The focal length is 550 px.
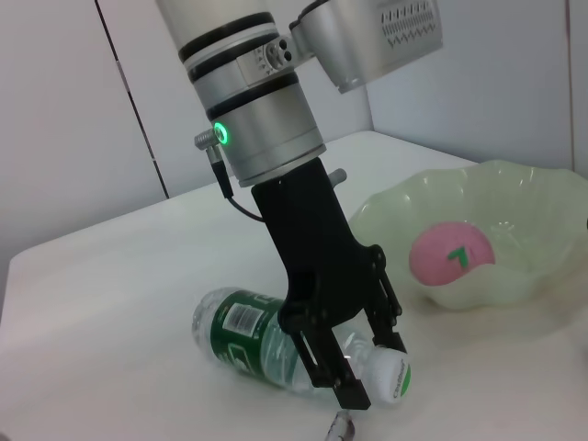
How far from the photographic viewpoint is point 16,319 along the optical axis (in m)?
0.619

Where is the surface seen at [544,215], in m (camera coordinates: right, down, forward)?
(0.224, -0.006, 0.515)

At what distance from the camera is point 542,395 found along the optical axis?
35.6cm

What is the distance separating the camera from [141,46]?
31.86 inches

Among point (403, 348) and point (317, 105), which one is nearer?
point (403, 348)

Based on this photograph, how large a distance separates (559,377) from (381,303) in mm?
129

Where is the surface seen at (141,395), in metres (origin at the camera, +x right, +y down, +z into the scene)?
(-0.127, 0.139, 0.448)

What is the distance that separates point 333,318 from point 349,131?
2.245 feet

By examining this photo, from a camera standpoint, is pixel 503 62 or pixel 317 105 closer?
pixel 503 62

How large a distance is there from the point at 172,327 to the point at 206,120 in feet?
1.434

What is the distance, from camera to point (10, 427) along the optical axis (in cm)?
44.9

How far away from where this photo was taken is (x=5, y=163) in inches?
31.09

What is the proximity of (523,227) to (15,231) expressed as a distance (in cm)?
69.5

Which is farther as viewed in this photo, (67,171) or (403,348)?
(67,171)

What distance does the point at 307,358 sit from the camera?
33.0 cm

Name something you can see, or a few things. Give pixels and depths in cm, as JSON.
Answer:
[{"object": "pale green fruit plate", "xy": [514, 189], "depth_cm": 54.1}, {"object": "pink peach", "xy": [451, 263], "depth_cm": 43.9}, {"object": "white cap", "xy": [392, 378], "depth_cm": 35.1}]

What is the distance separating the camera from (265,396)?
0.414 m

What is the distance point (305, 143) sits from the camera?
1.022ft
